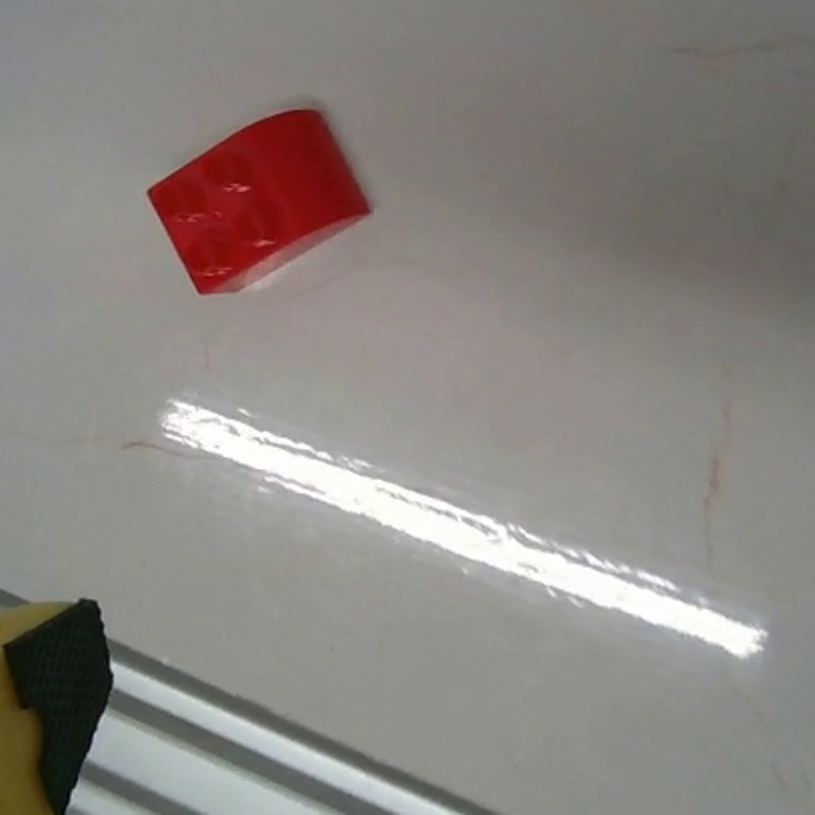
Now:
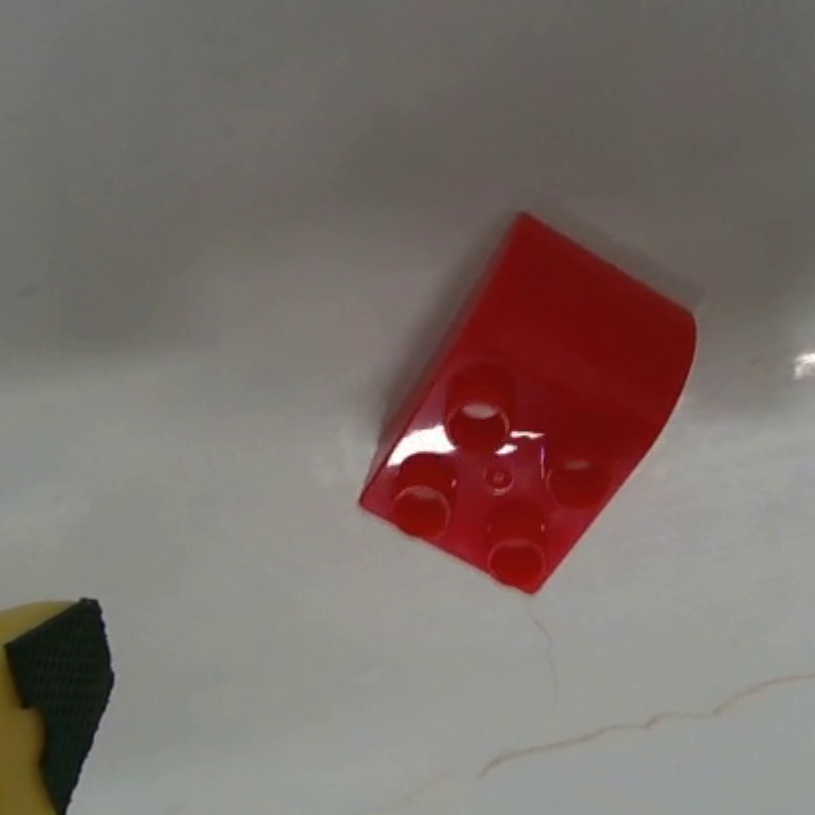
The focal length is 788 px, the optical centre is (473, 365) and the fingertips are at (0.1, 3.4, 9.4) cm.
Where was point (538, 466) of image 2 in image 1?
[239, 208]
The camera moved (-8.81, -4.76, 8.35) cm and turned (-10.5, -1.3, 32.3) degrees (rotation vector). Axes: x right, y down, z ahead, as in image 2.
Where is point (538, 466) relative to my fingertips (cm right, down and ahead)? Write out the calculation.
In image 1: (239, 208)
Lens distortion: small
With the camera's turn undone = (239, 208) rotated by (10.5, 1.3, -32.3) degrees = (160, 213)
Disparity in x = 160 − 538 = -378 px
Pixels from centre = 160 − 473 = -313 px
Depth = (focal length × move right − pixels from centre × move ahead) / disparity = (788 × (-8.81) − (-313) × 8.35) / (-378) = (-6942.28 − (-2613.55)) / (-378) = -4328.73 / (-378) = 11.5 cm
Right of the camera = (x − centre x) × depth / focal length = (538 − 473) × 11.5 / 788 = 0.9 cm
Down from the camera = (y − centre y) × depth / focal length = (466 − 365) × 11.5 / 788 = 1.5 cm
From the fingertips = (right, down, depth) − fingertips = (0.9, 1.5, 11.5) − (0.1, 3.4, 9.4) = (0.8, -1.9, 2.1) cm
Would closing now pinch that exact spot? no
